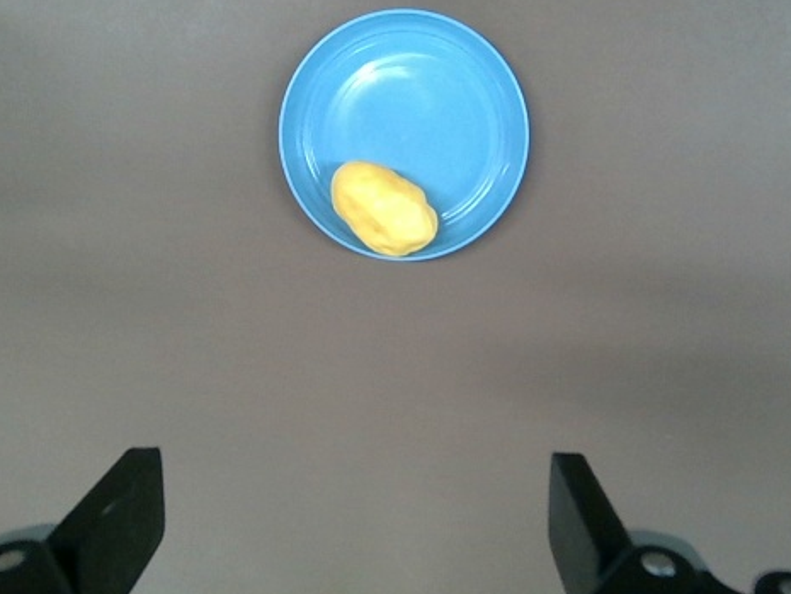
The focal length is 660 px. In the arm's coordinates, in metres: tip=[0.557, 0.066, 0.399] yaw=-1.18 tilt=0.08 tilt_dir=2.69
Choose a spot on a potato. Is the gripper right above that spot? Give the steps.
Potato: at (381, 208)
Where the gripper would land: (414, 227)
Error right in the picture ≈ -0.025 m
Error up in the picture ≈ 0.016 m
Picture right, in the arm's axes = (cos(yaw), sin(yaw)) = (cos(-1.18), sin(-1.18)) = (0.381, -0.925)
Picture up, in the arm's axes = (-sin(yaw), cos(yaw)) = (0.925, 0.381)
Move = error right × picture right + error up × picture up = -0.025 × (0.381, -0.925) + 0.016 × (0.925, 0.381) = (0.005, 0.029) m
Target = tip + move = (0.557, 0.066) + (0.005, 0.029) = (0.562, 0.095) m
Length of the move = √(0.005² + 0.029²) = 0.029 m
Lined up (within 0.02 m)? 0.029 ≥ 0.02, so no
